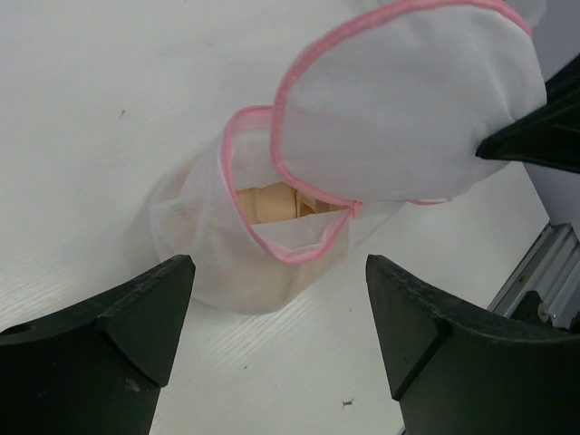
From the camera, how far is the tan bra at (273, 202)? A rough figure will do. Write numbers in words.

two hundred seventy-two millimetres

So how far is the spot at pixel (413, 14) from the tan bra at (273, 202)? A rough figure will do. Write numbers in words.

one hundred fifty-nine millimetres

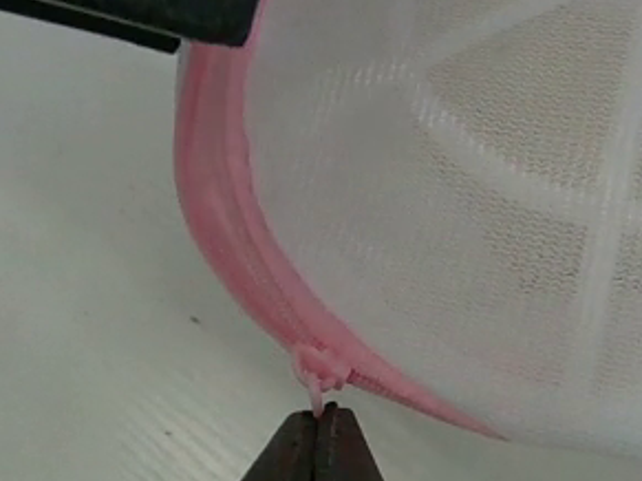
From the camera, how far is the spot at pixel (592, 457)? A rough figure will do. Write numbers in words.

two hundred twenty-six millimetres

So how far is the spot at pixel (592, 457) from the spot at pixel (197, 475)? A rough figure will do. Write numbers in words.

one hundred fifteen millimetres

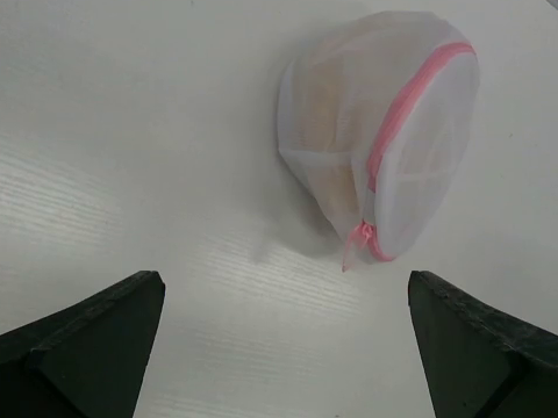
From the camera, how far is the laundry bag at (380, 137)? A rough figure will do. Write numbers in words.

two hundred seventy-six millimetres

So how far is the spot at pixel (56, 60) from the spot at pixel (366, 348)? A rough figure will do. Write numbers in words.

three hundred thirty millimetres

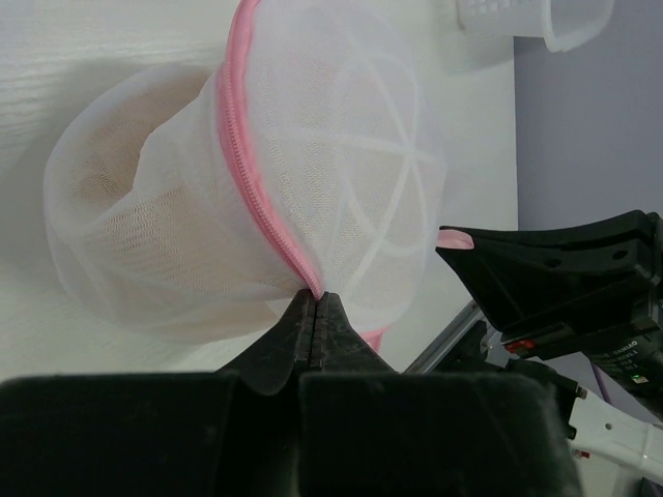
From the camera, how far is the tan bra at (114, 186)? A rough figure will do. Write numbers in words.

two hundred seven millimetres

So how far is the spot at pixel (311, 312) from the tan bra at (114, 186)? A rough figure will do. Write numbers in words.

one hundred forty-eight millimetres

